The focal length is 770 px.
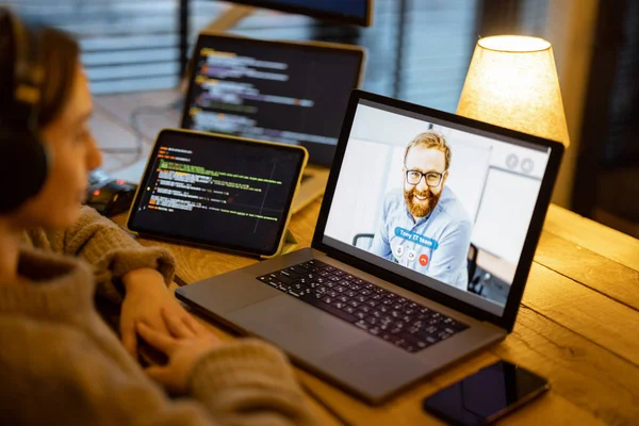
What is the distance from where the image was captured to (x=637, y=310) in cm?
110

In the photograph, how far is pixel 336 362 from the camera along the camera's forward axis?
35.2 inches

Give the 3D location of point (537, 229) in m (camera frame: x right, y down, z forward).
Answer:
(0.27, 0.02, 0.95)

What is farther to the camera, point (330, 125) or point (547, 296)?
point (330, 125)

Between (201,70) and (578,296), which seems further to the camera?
(201,70)

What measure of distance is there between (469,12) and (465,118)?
2422mm

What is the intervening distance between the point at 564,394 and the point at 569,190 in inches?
79.0

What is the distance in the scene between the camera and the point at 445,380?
0.90 metres

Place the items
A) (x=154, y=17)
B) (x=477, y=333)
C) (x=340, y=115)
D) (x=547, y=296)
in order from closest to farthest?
(x=477, y=333) → (x=547, y=296) → (x=340, y=115) → (x=154, y=17)

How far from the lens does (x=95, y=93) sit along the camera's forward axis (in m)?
2.67

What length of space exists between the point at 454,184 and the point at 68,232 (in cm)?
57

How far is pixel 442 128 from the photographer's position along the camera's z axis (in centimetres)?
105

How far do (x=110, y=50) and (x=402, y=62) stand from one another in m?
1.23

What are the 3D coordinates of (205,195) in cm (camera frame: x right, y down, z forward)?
(-19, -3, 126)

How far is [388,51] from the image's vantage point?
3340 millimetres

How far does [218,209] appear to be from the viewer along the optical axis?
125cm

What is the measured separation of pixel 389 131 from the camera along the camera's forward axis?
1099 mm

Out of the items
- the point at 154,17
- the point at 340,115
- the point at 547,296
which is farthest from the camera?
the point at 154,17

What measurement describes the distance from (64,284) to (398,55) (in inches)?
110

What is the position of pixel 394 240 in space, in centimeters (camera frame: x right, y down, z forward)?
(10, 4, 107)

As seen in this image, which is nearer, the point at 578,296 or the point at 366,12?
the point at 578,296

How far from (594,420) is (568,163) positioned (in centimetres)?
200

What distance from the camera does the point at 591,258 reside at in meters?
1.27
